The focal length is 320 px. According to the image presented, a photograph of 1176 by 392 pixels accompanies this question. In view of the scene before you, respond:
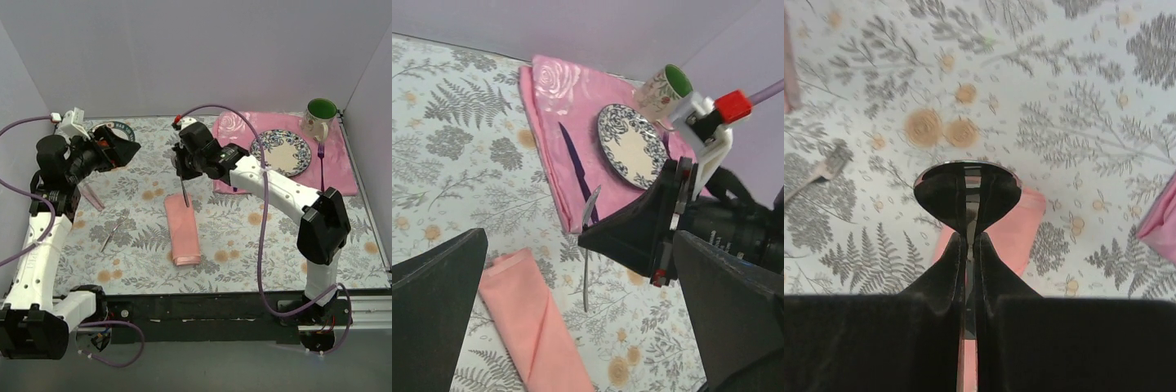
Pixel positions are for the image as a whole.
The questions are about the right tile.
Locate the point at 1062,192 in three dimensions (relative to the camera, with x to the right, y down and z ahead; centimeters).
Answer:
(7.8, -0.3, 30.2)

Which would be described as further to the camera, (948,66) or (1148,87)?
(948,66)

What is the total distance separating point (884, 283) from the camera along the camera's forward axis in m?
0.342

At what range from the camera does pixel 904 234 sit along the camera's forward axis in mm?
336

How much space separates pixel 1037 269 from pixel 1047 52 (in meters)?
0.205

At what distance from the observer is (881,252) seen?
342 millimetres

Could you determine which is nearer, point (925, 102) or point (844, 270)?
point (925, 102)

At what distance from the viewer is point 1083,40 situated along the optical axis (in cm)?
29.4

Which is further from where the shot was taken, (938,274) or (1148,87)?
(1148,87)

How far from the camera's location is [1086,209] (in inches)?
11.77

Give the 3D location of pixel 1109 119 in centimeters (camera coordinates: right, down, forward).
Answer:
(11.7, -7.0, 29.2)

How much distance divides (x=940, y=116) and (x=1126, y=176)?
0.185 m

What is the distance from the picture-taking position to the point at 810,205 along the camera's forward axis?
0.357 m

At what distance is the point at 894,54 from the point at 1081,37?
0.185 meters

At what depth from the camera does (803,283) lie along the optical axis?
14.29 inches

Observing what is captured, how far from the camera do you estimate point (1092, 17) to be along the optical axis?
0.292m

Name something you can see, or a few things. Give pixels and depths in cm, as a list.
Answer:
- pink case [1021,228]: 28.8 cm
- spoon bowl [967,190]: 11.6 cm

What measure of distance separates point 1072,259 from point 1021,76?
0.179 meters
